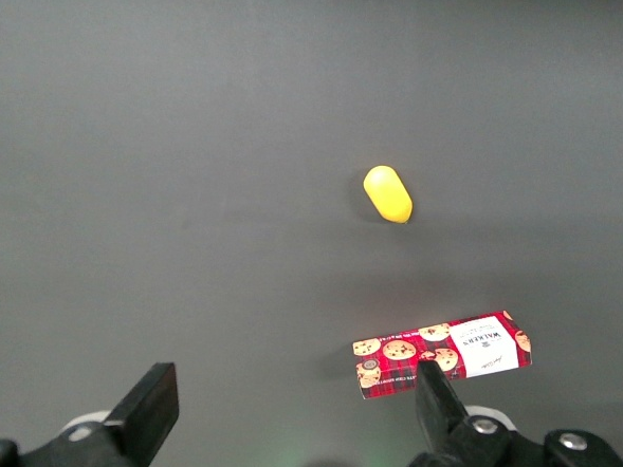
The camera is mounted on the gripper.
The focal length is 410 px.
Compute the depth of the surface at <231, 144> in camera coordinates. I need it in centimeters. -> 55.9 cm
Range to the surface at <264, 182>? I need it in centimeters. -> 57.1 cm
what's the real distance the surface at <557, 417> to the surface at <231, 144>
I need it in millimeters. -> 685 mm
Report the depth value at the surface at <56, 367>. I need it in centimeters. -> 64.9 cm
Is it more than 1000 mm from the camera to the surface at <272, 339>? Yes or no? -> no
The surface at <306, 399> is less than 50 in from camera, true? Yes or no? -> yes
